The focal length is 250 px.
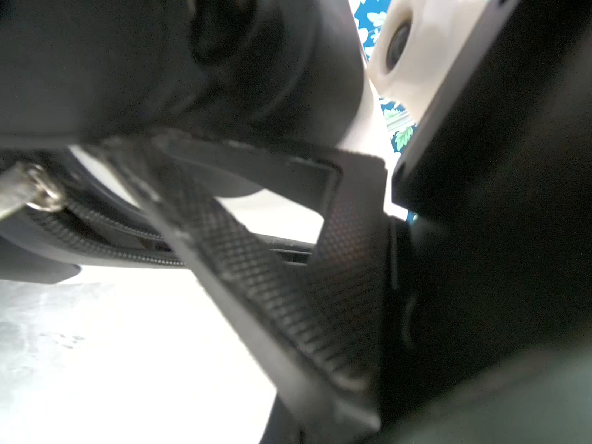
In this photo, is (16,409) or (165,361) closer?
(16,409)

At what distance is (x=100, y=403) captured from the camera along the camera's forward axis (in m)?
0.174

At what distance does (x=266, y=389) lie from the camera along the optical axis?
297 millimetres

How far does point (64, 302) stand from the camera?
17.5 centimetres

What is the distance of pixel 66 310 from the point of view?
0.572 ft

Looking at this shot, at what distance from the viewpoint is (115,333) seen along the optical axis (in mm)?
193

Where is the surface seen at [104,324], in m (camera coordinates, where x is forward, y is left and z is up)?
(0.189, 0.141, -0.071)

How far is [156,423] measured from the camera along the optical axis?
19.7 cm

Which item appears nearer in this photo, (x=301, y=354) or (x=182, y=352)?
(x=301, y=354)

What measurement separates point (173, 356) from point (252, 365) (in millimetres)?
101

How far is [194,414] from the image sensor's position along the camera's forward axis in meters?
0.222

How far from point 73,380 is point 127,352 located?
0.106 feet

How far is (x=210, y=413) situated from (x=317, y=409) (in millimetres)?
255

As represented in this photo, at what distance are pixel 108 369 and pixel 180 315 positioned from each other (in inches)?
2.47

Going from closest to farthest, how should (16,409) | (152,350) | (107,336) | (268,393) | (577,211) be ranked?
(577,211)
(16,409)
(107,336)
(152,350)
(268,393)

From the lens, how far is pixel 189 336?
239mm

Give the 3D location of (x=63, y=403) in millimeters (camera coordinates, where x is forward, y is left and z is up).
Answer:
(161, 145, -106)

